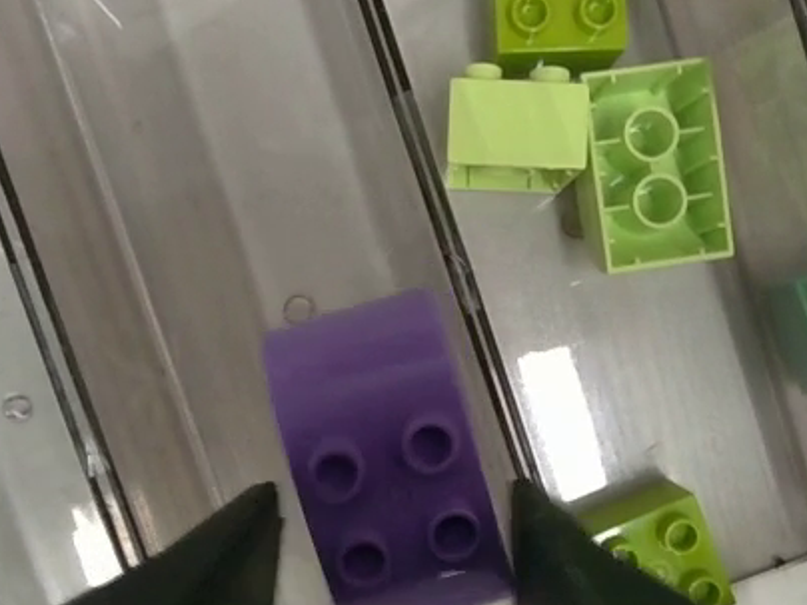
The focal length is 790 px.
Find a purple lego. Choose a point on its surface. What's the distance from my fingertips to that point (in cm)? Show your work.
Where the fingertips would meet: pixel (393, 499), depth ≈ 14.9 cm
Purple lego: pixel (366, 396), depth ≈ 12.4 cm
Forward = object depth − fingertip depth = 12.4 − 14.9 = -2.5 cm
Right of the fingertips ≈ -0.3 cm
Down from the fingertips ≈ -1.9 cm
Distance = √(forward² + right² + down²) = √((-2.5)² + (-0.3)² + (-1.9)²) = 3.2 cm
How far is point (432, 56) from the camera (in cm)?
20.6
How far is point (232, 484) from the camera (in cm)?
21.3
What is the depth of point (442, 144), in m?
0.206
